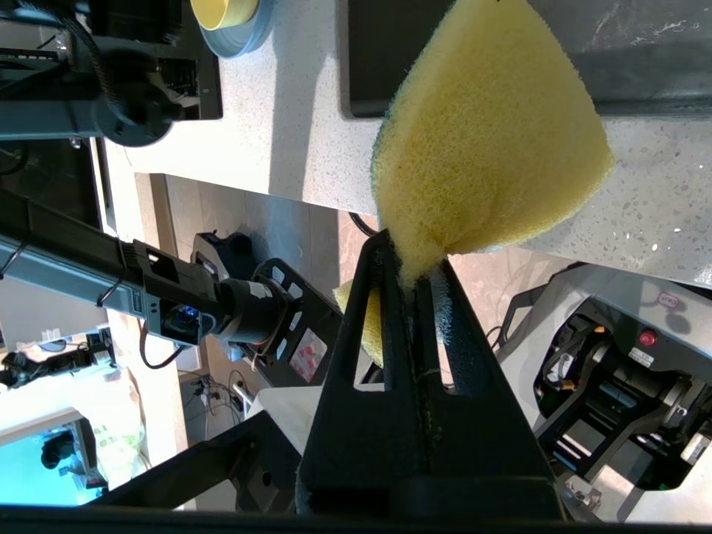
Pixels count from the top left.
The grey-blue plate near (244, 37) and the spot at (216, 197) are 231.4 cm apart.
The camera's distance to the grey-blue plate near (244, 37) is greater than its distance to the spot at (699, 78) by 30.4 cm.
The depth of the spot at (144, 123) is 38.7 cm.
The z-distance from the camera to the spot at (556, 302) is 103.4 cm.
